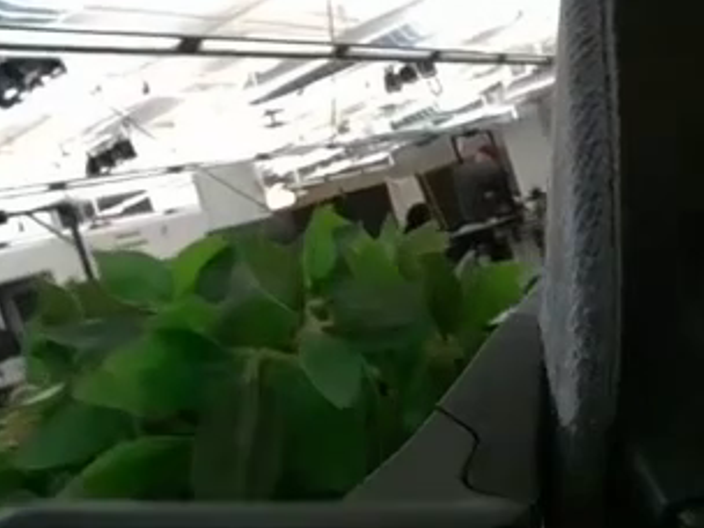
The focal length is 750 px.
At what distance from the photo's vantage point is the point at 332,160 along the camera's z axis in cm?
504.1

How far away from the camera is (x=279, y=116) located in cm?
500.3

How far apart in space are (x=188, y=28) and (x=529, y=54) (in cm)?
223.5

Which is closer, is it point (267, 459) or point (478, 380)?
point (478, 380)

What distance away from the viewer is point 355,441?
0.722ft

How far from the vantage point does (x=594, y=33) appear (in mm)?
84

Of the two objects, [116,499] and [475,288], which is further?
[475,288]

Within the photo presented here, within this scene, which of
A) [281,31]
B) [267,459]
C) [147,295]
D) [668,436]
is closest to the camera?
[668,436]

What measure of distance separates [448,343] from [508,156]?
197.85 inches

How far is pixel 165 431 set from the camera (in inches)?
8.76

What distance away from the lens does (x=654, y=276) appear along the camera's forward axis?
0.140 m

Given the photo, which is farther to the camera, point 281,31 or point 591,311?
point 281,31

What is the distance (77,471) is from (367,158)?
4887 mm

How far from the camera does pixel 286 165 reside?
5.020 m

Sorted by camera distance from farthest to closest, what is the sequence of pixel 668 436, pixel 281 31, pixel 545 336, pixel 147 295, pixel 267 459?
pixel 281 31, pixel 147 295, pixel 267 459, pixel 545 336, pixel 668 436

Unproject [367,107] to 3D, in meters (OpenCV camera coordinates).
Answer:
(0.113, -1.045, 5.045)

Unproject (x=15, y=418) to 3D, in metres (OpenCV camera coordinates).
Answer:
(-0.103, 0.048, 0.261)

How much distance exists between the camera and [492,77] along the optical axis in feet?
16.696

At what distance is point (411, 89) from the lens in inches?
199.23

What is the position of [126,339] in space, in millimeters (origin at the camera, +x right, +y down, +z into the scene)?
(-64, 22, 237)

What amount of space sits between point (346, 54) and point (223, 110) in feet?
2.821

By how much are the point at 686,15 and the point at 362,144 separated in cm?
499.2

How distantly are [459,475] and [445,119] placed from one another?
16.980ft
